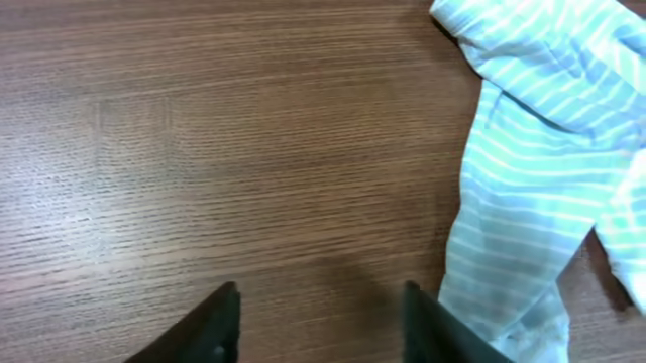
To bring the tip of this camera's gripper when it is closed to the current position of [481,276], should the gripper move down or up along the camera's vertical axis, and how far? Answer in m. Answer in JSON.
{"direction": "down", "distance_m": 0.021}

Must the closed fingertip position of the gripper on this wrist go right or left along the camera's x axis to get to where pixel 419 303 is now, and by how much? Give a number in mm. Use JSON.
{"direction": "right", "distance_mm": 24}

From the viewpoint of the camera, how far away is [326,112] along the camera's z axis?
196 mm

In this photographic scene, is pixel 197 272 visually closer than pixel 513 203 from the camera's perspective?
Yes

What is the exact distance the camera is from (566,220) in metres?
0.20

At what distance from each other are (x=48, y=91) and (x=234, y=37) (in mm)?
105

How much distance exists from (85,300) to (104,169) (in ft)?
0.22

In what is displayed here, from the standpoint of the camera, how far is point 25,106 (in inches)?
6.83

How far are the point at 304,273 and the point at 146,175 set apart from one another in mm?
101

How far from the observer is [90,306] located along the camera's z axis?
163mm

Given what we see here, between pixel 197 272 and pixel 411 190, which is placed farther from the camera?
pixel 411 190

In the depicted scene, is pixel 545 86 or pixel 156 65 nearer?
pixel 156 65

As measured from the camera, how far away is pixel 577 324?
197mm

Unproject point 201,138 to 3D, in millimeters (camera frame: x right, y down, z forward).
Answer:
(-69, -25, 184)

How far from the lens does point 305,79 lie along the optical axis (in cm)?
19.8

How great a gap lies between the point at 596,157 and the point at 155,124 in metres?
0.27

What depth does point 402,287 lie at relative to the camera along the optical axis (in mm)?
186

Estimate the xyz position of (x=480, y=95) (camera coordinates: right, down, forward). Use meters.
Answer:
(0.102, -0.057, 0.211)

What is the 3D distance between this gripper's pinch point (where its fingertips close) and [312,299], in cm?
8.8

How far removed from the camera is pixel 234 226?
17.8cm

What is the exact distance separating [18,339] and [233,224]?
11.3cm

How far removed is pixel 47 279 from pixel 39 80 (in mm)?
107

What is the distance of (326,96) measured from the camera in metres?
0.20

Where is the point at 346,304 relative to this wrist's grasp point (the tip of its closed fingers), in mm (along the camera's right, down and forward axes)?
(14, 33, 85)

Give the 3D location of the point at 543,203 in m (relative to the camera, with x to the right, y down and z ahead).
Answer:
(0.134, 0.013, 0.198)
